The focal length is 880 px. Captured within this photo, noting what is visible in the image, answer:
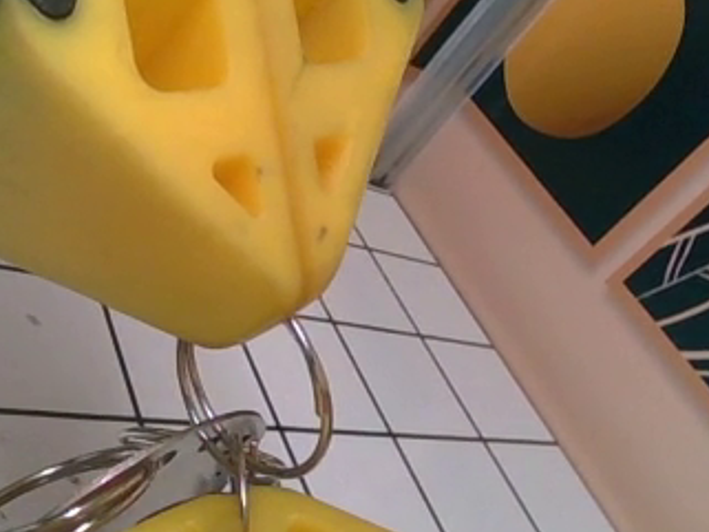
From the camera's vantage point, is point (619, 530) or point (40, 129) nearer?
point (40, 129)

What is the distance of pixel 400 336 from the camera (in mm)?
708

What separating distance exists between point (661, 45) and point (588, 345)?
265mm

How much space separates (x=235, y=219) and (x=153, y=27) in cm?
1.9

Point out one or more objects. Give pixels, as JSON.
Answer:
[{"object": "keyring", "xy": [233, 449]}]

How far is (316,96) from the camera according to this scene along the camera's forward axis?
0.085m

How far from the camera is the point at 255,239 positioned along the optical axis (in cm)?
7.8

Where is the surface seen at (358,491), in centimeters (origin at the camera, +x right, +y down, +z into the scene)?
(0.1, 13.5, 53.8)

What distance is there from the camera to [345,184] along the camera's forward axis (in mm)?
88

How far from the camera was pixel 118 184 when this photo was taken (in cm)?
7.3

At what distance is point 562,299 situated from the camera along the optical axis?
2.657 ft

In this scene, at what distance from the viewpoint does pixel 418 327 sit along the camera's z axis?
2.426 ft

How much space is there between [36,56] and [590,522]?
0.685 meters

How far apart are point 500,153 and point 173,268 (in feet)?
2.697

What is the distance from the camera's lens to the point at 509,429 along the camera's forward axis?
71.0cm

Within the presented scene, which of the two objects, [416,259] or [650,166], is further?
[416,259]

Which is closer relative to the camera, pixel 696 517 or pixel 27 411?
pixel 27 411

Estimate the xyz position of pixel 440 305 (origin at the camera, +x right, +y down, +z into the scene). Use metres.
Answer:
(0.073, 0.034, 0.792)
